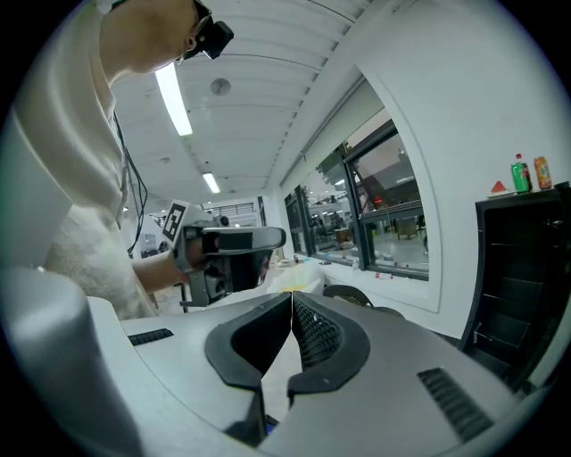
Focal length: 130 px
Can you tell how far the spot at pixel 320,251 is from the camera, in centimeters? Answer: 274.8 centimeters
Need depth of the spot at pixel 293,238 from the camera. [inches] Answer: 151.6 inches
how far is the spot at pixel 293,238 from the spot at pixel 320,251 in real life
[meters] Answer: 1.255 meters
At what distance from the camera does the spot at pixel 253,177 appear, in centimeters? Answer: 381.1 centimeters
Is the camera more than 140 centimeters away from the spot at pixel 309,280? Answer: yes
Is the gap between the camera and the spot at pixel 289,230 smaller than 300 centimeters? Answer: no
